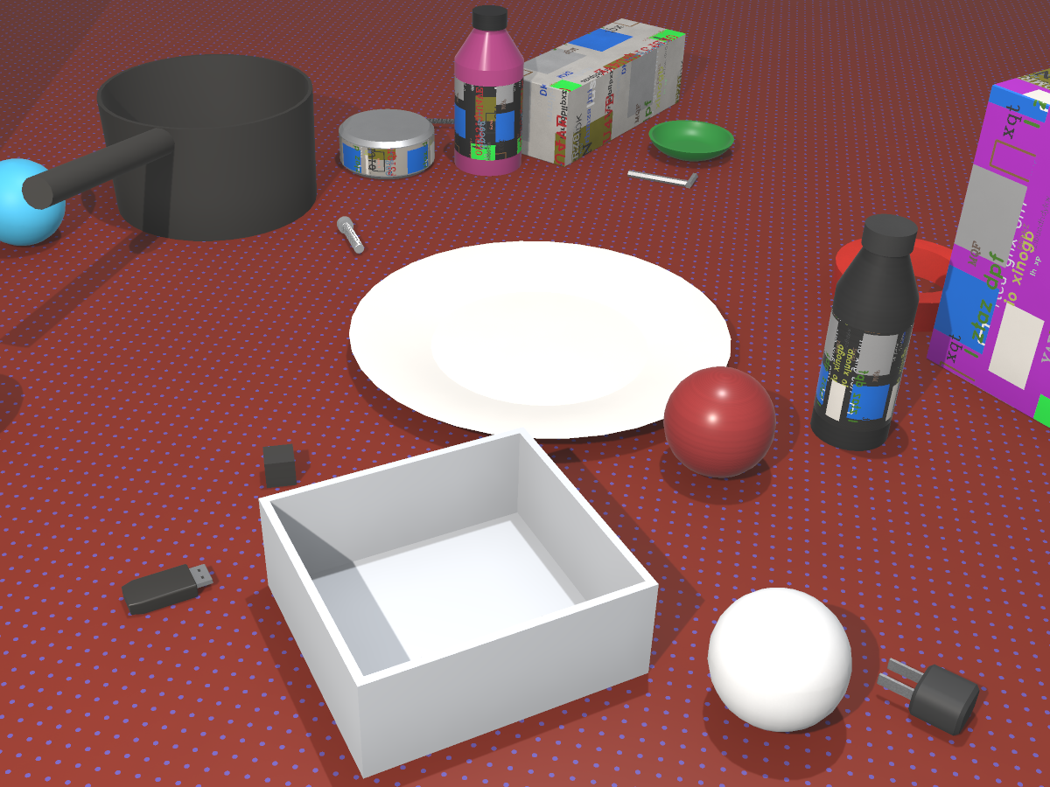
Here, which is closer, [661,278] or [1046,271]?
[1046,271]

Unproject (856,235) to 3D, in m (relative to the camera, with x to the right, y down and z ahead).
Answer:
(0.274, -0.131, 1.048)

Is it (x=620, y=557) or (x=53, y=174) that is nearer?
(x=620, y=557)

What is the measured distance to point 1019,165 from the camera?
780 mm

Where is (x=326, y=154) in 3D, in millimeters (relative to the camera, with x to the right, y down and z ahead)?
(-181, -219, 1156)

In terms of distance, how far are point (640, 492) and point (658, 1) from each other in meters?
0.994

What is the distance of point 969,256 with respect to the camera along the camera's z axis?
0.833 meters

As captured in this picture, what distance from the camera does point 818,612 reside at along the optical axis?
58.1 centimetres

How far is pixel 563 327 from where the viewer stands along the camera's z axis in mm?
904

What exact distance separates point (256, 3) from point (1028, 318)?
3.454ft

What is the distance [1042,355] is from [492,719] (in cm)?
44.4

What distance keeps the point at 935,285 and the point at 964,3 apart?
790mm

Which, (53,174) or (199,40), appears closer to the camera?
(53,174)

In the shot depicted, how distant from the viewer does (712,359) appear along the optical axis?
85.1 cm

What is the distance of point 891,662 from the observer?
0.627 meters

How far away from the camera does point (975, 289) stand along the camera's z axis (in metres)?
0.837

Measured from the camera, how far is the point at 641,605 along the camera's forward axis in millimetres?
603

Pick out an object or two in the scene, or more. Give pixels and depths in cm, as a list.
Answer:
- bolt (350, 233): 100.4 cm
- plug (164, 588): 66.2 cm
